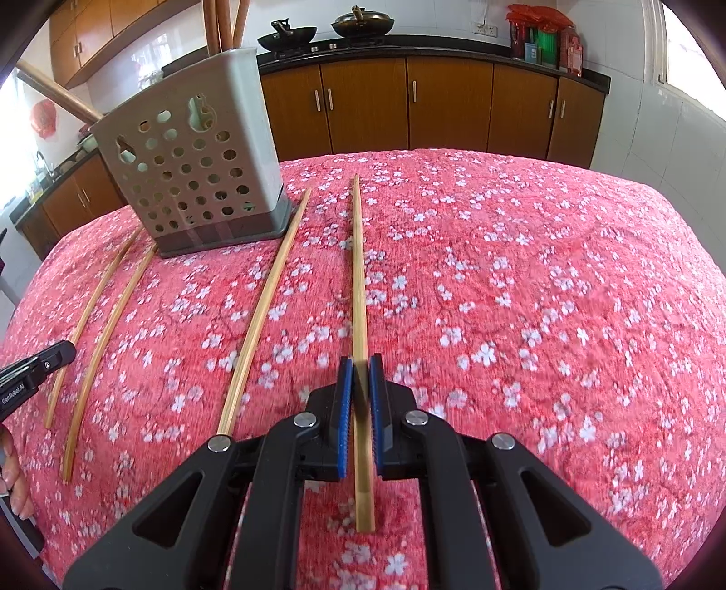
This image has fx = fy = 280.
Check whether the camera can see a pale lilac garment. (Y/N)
N

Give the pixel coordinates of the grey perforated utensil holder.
(190, 167)

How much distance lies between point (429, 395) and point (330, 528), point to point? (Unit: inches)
2.9in

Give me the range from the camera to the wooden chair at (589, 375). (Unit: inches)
can't see any wooden chair

